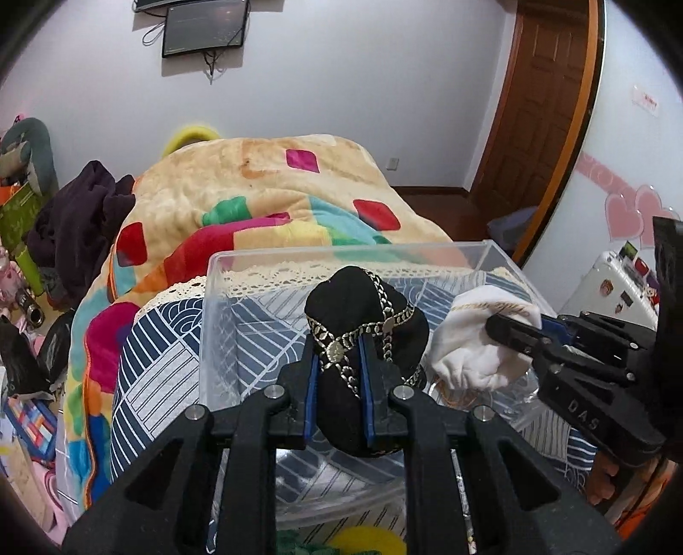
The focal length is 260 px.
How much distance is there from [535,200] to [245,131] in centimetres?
194.3

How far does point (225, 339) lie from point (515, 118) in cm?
224.8

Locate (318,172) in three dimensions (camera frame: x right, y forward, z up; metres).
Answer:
(-0.059, 0.618, 0.259)

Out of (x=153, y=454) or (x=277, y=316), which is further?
(x=277, y=316)

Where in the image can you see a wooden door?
[538, 107]

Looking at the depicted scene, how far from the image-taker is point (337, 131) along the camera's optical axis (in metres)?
1.383

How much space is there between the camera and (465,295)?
0.171 metres

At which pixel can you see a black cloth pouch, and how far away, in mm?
[363, 316], 120 mm

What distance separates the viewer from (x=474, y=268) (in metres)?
0.258

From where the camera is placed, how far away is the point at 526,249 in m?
1.104

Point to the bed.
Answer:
[162,354]

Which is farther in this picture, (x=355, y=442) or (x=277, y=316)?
(x=277, y=316)

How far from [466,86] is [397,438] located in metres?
2.170

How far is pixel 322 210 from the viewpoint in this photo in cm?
43.8

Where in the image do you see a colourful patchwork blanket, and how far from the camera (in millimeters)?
(265,192), 462 millimeters

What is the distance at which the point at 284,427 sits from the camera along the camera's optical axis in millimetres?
66

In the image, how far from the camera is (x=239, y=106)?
1.055 metres

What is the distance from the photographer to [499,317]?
14.7cm

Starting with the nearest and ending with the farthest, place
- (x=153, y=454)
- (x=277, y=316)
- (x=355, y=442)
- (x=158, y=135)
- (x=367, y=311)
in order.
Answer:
(x=153, y=454)
(x=355, y=442)
(x=367, y=311)
(x=277, y=316)
(x=158, y=135)

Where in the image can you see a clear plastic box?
(265, 256)

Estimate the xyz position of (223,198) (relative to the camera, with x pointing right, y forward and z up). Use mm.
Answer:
(-235, 470, 155)

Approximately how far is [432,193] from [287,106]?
4.554ft
